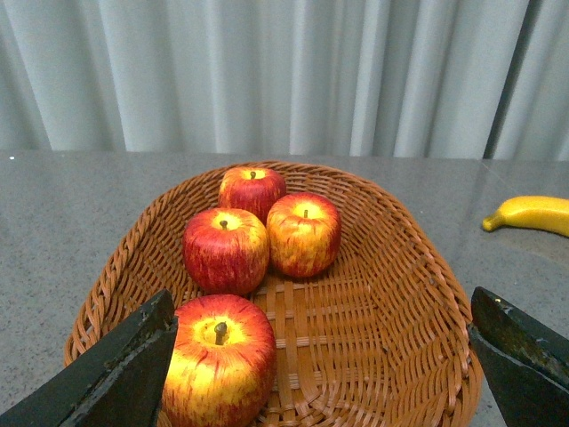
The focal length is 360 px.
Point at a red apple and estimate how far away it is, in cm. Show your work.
Location: (224, 240)
Endpoints: (183, 251), (268, 251)
Apparent size = 268 - 183 = 85 px
Real size ~ 6.6 cm
Distance from the camera = focal length * real size / apparent size = 360 * 6.6 / 85 = 28.0 cm
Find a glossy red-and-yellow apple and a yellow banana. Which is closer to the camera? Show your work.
Glossy red-and-yellow apple: pixel (303, 220), depth ~ 29.3 cm
Yellow banana: pixel (542, 213), depth ~ 41.2 cm
Comparison: 29.3 < 41.2
Closer: glossy red-and-yellow apple
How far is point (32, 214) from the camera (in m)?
0.442
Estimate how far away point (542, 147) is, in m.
0.643
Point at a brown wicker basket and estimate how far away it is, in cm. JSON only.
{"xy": [374, 351], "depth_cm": 25.1}
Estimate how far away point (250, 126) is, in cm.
64.1
